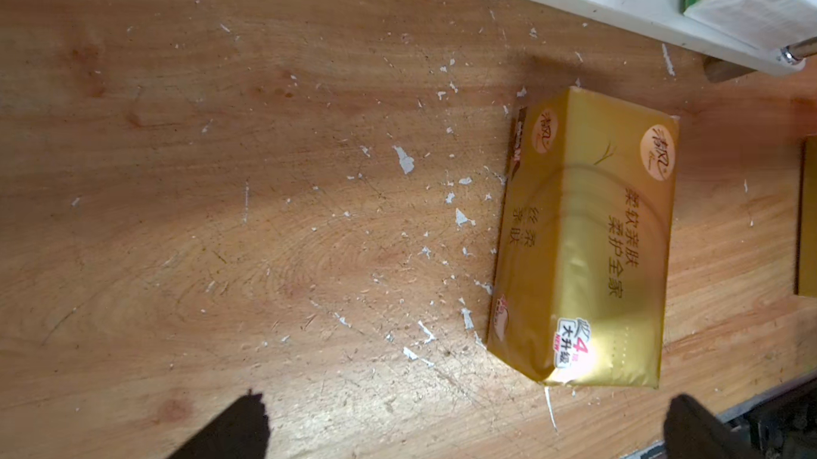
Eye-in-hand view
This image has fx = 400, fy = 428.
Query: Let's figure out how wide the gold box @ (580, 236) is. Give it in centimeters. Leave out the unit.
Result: 10.4
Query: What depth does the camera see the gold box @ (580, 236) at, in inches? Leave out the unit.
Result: 8.7
